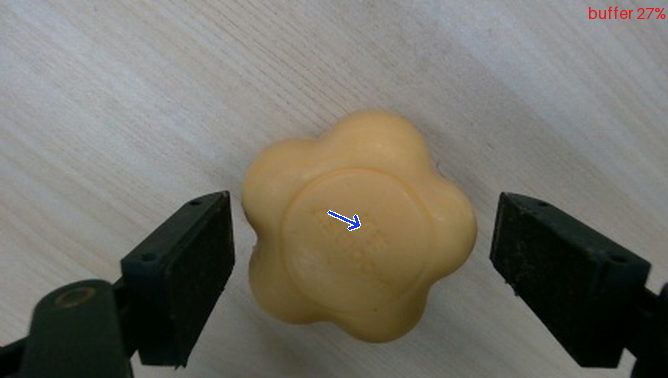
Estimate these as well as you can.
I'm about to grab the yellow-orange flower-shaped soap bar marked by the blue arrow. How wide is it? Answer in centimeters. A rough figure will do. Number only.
6
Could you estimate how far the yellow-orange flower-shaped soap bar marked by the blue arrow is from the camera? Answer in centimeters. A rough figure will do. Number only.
9
